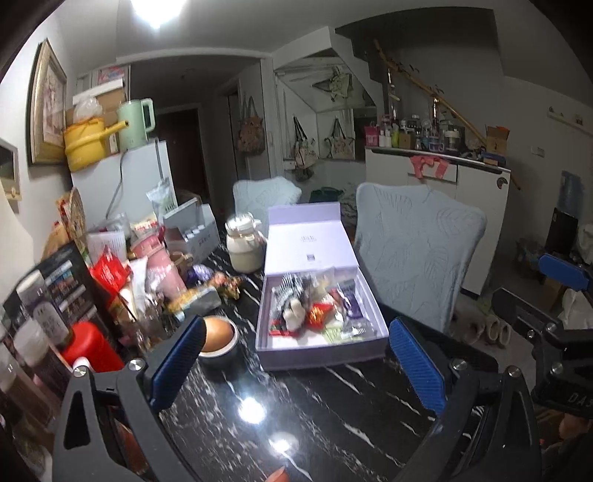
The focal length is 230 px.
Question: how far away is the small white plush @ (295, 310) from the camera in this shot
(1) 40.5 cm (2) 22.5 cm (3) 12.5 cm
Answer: 1

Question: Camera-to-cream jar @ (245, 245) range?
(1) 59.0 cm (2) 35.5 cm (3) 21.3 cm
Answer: 1

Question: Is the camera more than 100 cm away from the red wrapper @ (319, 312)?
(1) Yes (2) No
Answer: 2

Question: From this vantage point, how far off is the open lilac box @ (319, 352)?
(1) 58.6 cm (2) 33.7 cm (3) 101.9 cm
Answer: 2

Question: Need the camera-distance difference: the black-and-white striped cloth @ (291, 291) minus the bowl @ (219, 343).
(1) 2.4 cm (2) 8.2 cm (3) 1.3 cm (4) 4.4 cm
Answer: 2

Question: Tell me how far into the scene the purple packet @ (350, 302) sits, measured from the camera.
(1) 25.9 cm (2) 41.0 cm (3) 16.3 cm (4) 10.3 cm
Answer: 2

